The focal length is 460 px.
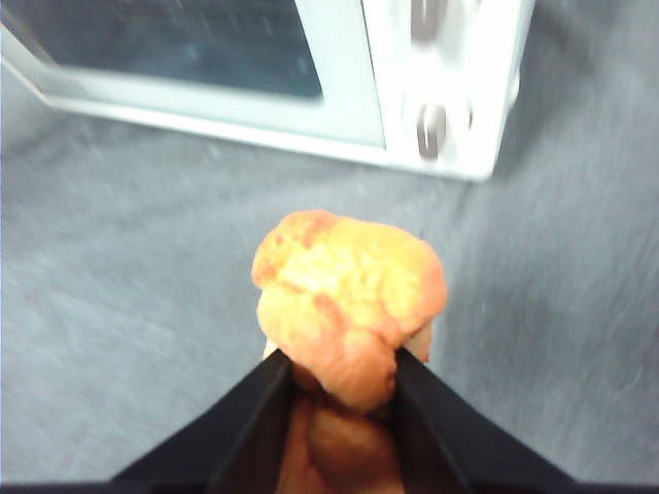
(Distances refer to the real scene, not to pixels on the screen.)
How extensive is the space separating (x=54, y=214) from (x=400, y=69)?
0.299 m

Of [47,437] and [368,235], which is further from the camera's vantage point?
[47,437]

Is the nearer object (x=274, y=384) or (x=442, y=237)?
(x=274, y=384)

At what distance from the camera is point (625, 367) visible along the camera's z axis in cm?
25.0

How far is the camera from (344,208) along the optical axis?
0.325 m

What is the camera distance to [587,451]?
237mm

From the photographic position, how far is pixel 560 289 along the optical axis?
274mm

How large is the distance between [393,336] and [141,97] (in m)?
0.317

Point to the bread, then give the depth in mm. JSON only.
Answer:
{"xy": [350, 298], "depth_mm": 104}

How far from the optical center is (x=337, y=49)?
23.0cm

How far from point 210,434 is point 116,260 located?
297mm

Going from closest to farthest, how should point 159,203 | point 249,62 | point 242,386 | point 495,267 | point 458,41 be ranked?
point 242,386 < point 458,41 < point 249,62 < point 495,267 < point 159,203

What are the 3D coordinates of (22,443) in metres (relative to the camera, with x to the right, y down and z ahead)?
(-0.199, 0.125, 0.292)

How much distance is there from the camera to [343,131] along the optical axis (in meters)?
0.293

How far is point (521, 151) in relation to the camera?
319 mm

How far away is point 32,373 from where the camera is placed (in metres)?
0.312

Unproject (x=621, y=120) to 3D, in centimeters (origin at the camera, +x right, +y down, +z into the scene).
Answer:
(19.2, -8.4, 31.5)

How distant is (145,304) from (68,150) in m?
0.174
